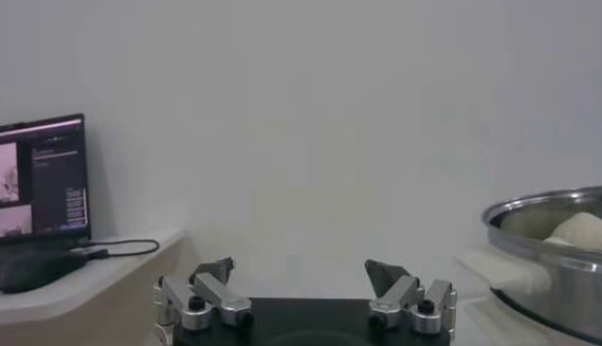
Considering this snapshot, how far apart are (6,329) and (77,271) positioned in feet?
1.71

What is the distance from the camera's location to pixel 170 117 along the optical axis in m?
0.70

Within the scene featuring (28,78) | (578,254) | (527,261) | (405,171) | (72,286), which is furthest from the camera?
(28,78)

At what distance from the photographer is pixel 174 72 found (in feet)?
2.28

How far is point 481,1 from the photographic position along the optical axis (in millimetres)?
643

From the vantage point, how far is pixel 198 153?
2.297 ft

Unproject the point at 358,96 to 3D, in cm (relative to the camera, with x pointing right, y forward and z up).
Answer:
(10.8, 66.8, 14.4)

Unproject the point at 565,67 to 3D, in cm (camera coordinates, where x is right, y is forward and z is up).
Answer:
(46.8, 63.3, 18.7)

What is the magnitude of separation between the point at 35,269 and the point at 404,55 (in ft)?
2.21

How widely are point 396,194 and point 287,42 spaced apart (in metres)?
0.36

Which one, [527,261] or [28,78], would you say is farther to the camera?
[28,78]

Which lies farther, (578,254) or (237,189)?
(237,189)

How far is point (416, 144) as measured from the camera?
663 mm

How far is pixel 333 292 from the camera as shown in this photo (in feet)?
2.26

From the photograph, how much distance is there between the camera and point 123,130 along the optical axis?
71.1 cm

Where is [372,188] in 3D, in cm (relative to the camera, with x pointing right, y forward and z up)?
(13.7, 67.4, -3.1)

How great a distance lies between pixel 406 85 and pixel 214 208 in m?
0.45

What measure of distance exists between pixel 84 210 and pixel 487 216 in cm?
70.3

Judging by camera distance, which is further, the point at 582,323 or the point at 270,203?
the point at 270,203

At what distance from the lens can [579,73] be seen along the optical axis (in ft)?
2.07

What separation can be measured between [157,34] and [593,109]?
32.51 inches

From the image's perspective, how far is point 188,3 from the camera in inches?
27.02

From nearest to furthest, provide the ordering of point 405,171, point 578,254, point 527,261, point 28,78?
point 578,254
point 527,261
point 405,171
point 28,78
